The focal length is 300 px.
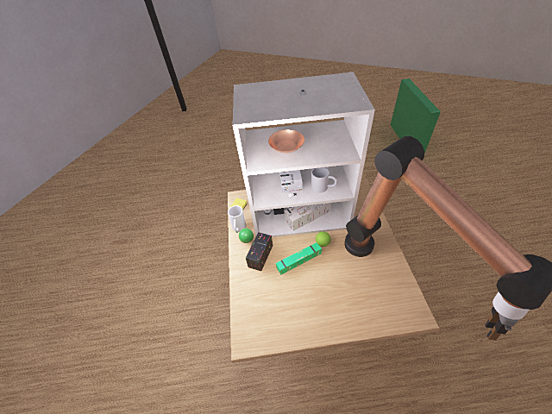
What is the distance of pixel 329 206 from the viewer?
4.437 feet

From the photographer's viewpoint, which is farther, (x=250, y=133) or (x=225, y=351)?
(x=225, y=351)

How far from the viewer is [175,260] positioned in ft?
6.71

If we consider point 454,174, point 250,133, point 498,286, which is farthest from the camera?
point 454,174

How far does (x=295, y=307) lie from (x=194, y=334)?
0.88 metres

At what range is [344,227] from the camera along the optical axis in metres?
1.32

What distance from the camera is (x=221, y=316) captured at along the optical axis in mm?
1760

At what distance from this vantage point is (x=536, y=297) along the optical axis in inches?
26.80

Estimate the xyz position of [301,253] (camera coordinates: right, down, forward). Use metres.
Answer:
(0.105, 0.190, 1.217)

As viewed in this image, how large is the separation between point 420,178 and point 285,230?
0.66 metres

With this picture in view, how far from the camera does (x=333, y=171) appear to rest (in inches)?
50.61

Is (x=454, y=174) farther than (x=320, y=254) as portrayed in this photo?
Yes

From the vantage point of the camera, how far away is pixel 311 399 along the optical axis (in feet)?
4.76

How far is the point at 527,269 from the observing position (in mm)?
706

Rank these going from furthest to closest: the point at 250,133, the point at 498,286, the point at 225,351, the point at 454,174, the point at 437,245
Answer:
the point at 454,174 > the point at 437,245 > the point at 225,351 > the point at 250,133 > the point at 498,286

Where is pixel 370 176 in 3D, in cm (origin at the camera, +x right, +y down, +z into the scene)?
(78.4, -25.4, 245.4)

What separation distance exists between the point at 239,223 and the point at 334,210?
447mm

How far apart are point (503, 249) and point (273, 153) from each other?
73.5 centimetres

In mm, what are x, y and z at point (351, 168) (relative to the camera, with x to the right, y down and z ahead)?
(298, -151, 1166)

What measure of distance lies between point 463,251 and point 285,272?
1394mm

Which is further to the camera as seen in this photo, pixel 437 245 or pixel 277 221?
pixel 437 245

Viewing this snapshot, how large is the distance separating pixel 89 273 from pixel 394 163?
2.09 m

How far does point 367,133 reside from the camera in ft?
3.11
